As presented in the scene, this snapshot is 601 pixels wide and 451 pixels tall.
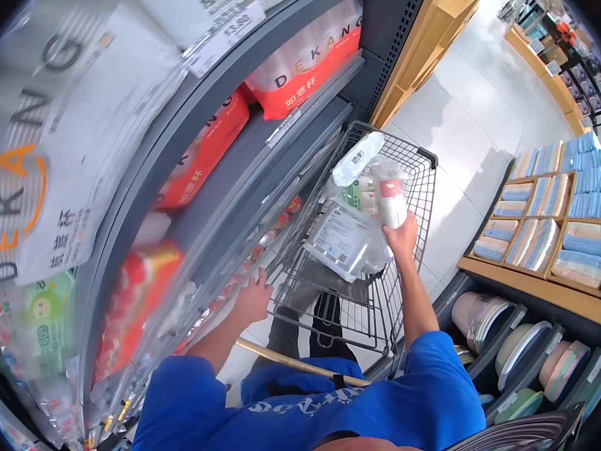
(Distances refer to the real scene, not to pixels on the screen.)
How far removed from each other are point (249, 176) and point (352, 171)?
15.56 inches

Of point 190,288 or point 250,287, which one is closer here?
point 250,287

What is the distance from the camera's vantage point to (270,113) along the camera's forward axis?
0.464 metres

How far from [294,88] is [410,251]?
0.513 meters

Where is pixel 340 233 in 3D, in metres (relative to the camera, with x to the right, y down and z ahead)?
(0.153, 0.029, 0.885)

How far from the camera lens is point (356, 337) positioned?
1.132m

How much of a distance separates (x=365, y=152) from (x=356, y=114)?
19.4 cm

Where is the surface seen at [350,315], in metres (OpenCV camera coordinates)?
(0.281, 0.498, 1.204)

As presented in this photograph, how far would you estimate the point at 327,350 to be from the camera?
883 millimetres

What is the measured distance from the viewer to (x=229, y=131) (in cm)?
44.9

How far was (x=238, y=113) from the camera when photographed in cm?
43.0

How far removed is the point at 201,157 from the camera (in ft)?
1.395

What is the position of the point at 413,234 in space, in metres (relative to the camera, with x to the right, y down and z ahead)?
(0.332, 0.024, 0.621)

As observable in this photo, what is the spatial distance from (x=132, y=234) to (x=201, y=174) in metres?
0.269

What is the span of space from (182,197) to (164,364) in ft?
1.149

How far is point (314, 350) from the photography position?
91.3cm

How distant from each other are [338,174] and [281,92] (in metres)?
0.419

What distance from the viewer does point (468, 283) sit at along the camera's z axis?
1.253 meters

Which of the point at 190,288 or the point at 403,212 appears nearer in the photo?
the point at 403,212

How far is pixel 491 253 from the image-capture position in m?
1.196
